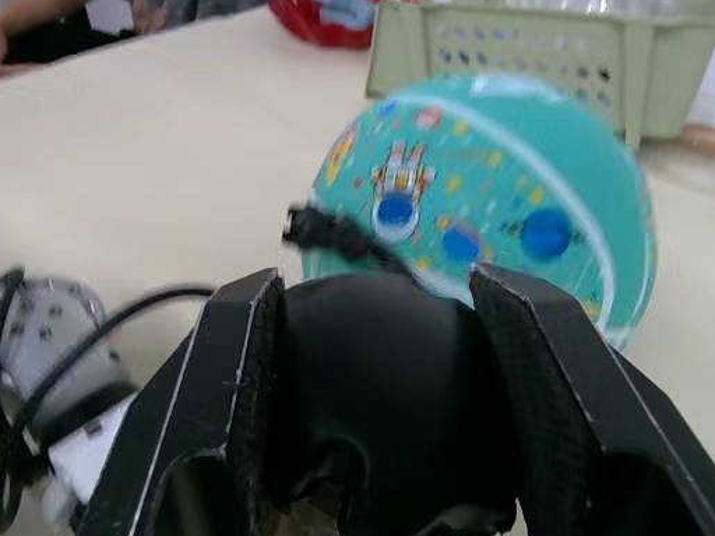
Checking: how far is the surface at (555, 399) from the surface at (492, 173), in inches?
6.5 in

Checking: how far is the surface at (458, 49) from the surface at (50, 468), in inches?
19.3 in

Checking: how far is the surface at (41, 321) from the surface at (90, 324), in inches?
0.9 in

